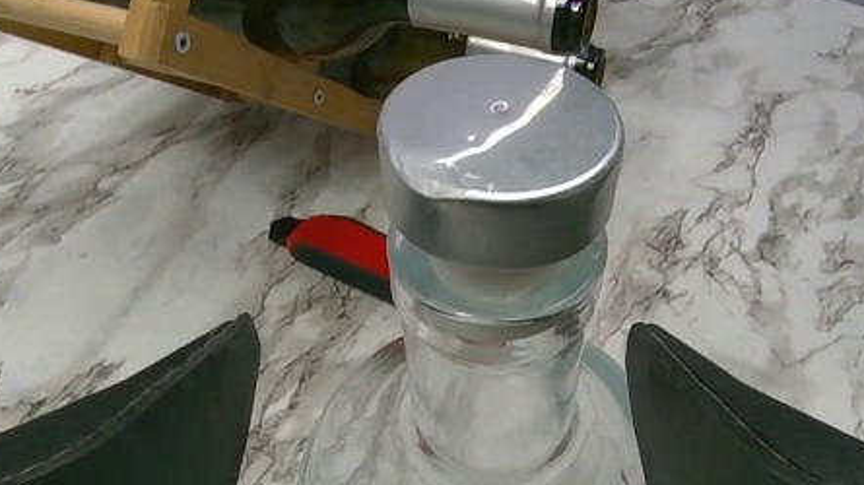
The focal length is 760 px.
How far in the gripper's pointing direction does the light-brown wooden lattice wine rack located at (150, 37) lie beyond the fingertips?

13.8 cm

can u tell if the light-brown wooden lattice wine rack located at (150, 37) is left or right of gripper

Left

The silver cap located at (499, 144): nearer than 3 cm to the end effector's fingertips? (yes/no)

No

